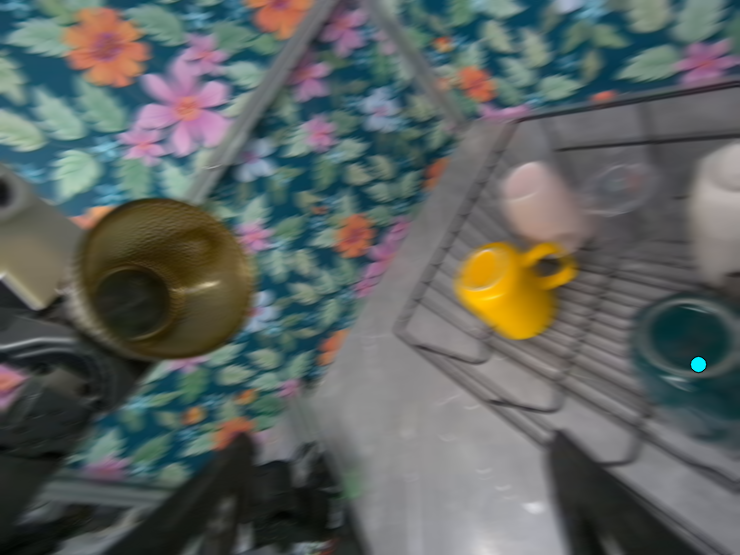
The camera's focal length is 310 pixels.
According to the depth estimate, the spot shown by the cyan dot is 18.2 centimetres from the camera.
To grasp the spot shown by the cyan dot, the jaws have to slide right.
